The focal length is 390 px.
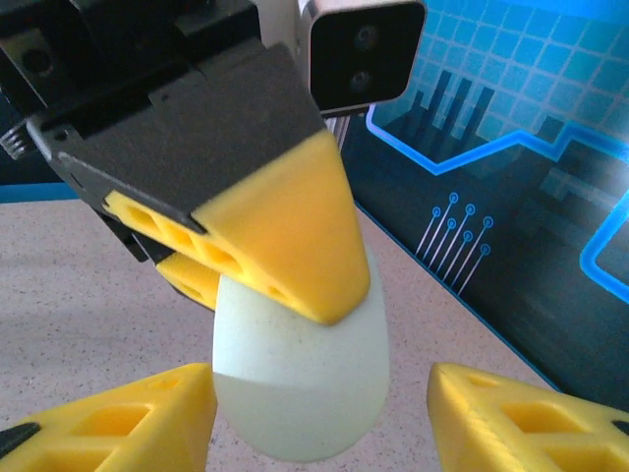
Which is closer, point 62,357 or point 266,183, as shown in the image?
point 266,183

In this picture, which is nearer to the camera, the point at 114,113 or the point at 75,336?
the point at 114,113

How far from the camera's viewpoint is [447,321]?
22.45 inches

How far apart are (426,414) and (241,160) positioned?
0.432m

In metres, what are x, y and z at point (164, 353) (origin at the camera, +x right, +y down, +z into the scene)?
(-0.165, 0.124, 0.419)

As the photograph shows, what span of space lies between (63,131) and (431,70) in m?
0.663

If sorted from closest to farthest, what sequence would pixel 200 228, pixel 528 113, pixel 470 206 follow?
1. pixel 200 228
2. pixel 528 113
3. pixel 470 206

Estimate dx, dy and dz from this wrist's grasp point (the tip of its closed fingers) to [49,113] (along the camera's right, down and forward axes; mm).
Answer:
(-67, -66, 0)

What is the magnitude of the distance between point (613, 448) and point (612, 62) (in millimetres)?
532

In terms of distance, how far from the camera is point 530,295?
0.547 m

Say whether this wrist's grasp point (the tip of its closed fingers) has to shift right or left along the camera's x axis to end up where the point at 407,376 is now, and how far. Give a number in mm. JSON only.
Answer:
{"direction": "right", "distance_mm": 110}

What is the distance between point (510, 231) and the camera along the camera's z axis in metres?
0.562

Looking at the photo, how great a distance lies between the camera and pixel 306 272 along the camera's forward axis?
0.082 meters

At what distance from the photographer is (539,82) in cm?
50.3

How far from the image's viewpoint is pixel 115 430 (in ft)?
0.236

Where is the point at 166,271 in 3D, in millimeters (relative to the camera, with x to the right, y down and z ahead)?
(-52, 11, 134)

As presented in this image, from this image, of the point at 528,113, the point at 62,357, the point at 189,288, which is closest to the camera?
the point at 189,288

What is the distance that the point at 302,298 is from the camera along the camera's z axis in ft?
0.271

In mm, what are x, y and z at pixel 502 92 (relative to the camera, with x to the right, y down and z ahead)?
(267, -210, 546)

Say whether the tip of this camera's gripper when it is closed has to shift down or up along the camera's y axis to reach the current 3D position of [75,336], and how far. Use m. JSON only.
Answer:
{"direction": "down", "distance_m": 0.070}

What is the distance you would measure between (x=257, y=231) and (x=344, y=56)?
88 millimetres

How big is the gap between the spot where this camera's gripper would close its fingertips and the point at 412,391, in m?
0.402

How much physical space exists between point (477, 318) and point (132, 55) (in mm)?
621

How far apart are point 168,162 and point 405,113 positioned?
69.4cm

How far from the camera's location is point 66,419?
65mm

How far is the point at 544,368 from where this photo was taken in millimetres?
540

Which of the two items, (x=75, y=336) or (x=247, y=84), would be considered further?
(x=75, y=336)
